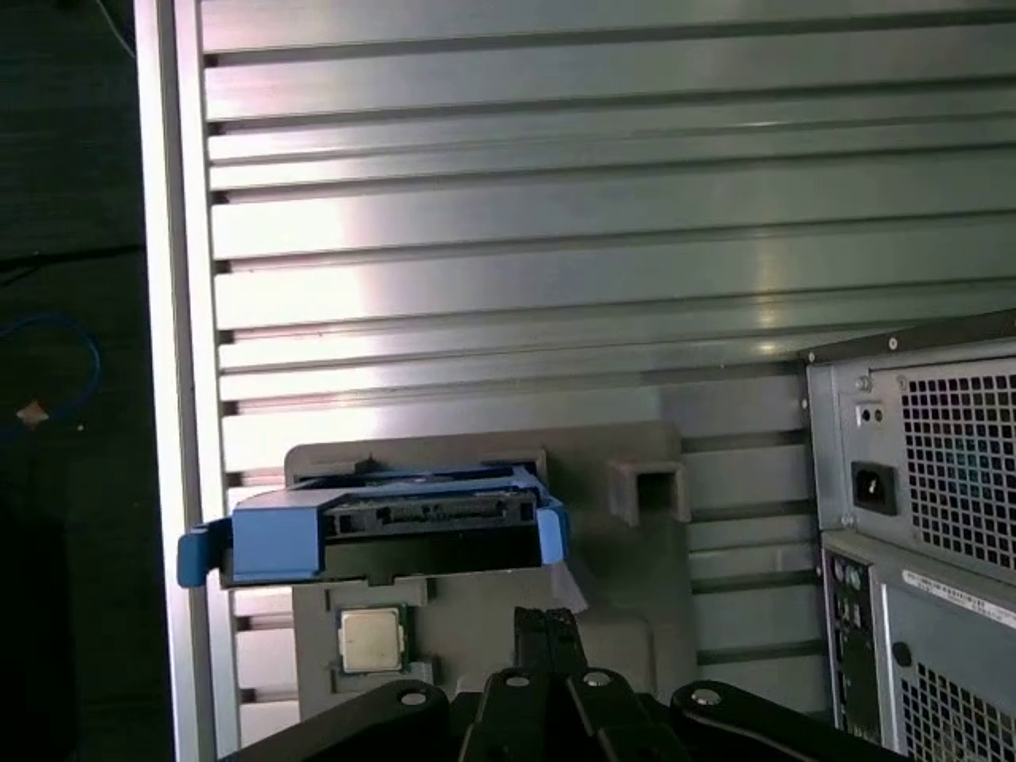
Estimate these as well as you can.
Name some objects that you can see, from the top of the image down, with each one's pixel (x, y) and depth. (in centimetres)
- blue cable: [69, 408]; 114.9 cm
- blue hard drive caddy: [375, 526]; 19.5 cm
- metal computer case: [943, 635]; 25.2 cm

